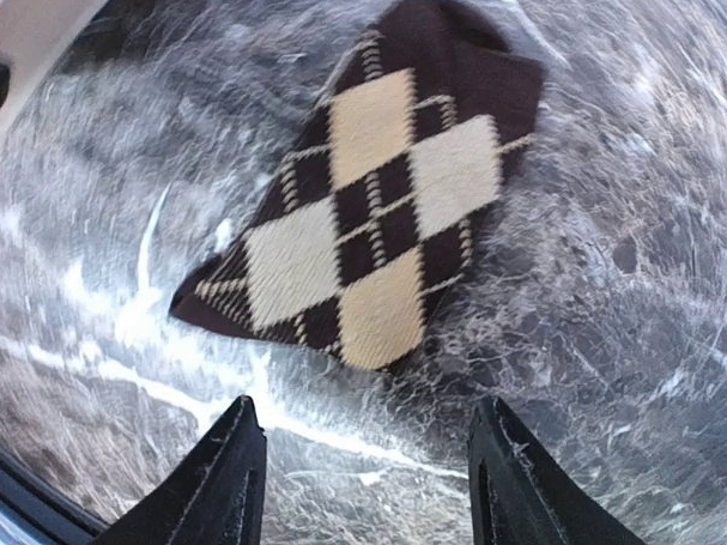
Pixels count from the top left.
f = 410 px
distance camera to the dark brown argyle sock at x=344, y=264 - 15cm.
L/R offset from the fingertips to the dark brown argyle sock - Left by 1cm.
